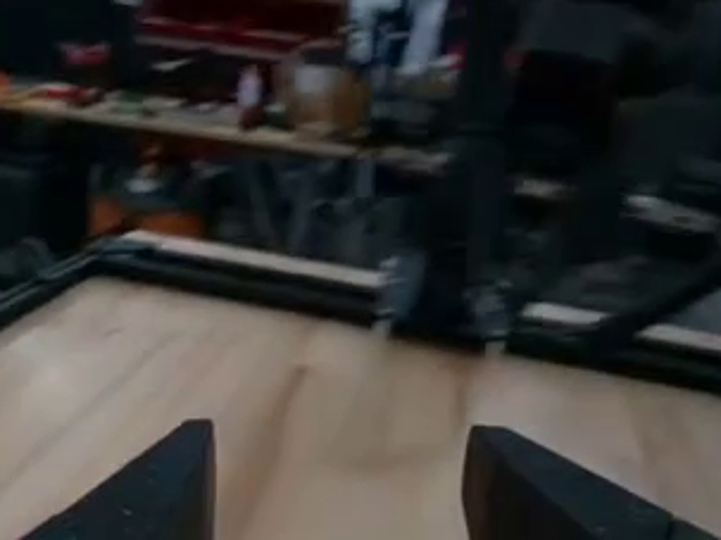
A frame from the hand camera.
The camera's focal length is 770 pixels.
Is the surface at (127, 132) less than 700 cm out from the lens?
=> Yes
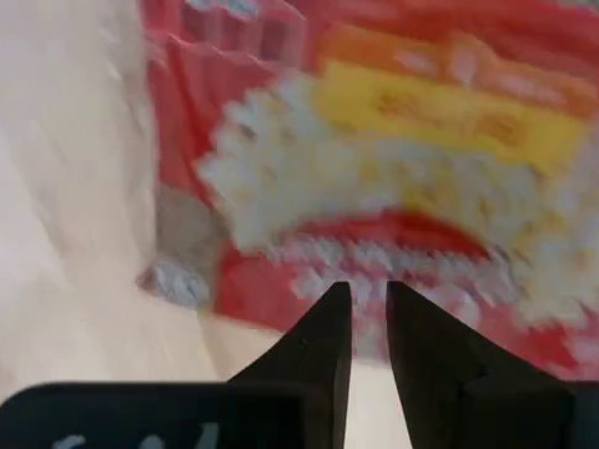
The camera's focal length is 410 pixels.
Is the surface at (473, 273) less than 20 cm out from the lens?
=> Yes
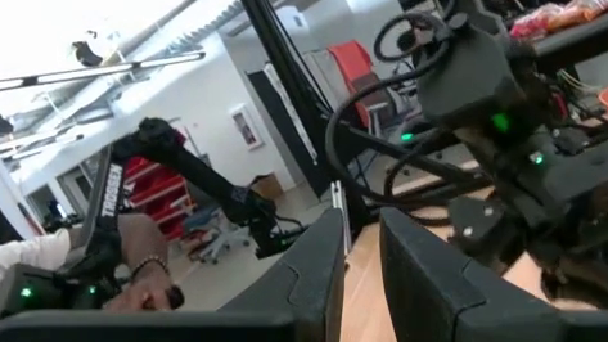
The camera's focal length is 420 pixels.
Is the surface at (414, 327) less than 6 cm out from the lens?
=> No
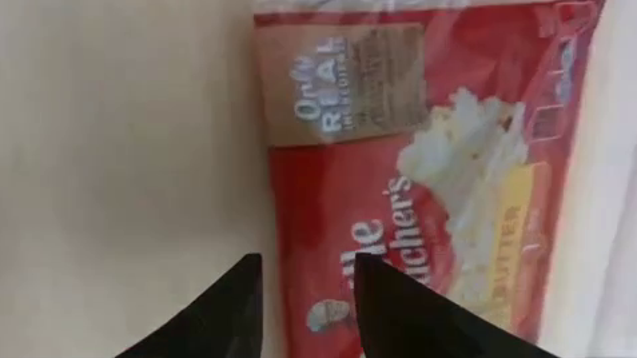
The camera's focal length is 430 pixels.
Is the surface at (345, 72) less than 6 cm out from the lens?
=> No
